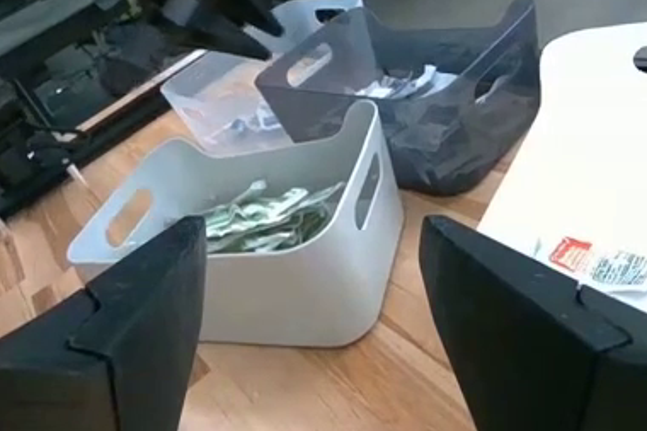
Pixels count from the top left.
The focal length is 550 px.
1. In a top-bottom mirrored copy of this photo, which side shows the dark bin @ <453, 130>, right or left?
right
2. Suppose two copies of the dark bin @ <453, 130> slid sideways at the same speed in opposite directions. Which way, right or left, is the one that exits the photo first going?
right
